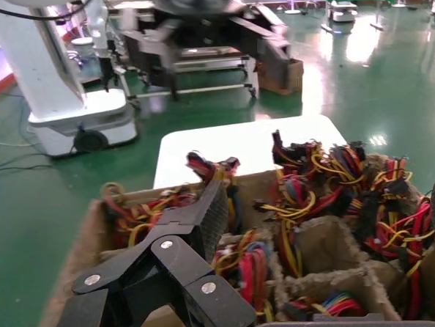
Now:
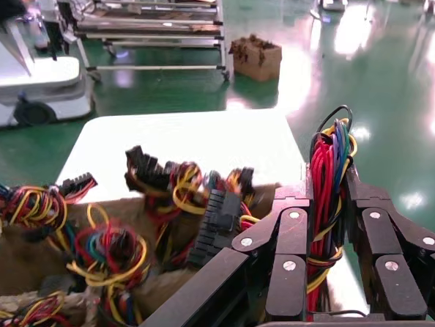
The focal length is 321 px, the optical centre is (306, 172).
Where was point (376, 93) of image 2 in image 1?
[396, 96]
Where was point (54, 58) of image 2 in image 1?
[106, 90]
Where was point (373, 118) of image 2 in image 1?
[392, 120]
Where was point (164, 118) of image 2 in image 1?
[227, 128]
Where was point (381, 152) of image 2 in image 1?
[410, 150]
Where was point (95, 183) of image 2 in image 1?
[238, 164]
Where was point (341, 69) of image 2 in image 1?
[356, 76]
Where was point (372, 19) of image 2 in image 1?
[382, 26]
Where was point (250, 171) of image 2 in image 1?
[358, 144]
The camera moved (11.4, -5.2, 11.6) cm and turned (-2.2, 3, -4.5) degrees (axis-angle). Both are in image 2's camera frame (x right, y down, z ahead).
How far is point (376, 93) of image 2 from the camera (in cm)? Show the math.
Same point in image 1: (396, 96)
Lens distortion: small
With the camera's turn undone = (396, 96) rotated by (2.2, -3, 4.5) degrees = (385, 91)
Shift in x = 385 - 376 = 9 px, too small to triangulate
Depth by eye ≈ 292.2 cm
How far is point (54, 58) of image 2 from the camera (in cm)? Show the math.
Same point in image 1: (106, 90)
Lens distortion: small
With the camera's turn undone = (106, 90) rotated by (2.2, -3, 4.5) degrees = (87, 57)
Shift in x = 87 - 54 = 33 px
Pixels from centre = 87 - 306 = -219 px
Depth = (focal length × move right - pixels from centre × move ahead) / shift = (321 × 11.4 - (-219) × 11.6) / 33 = (3659.4 - (-2540.4)) / 33 = 6199.8 / 33 = 187.9 cm
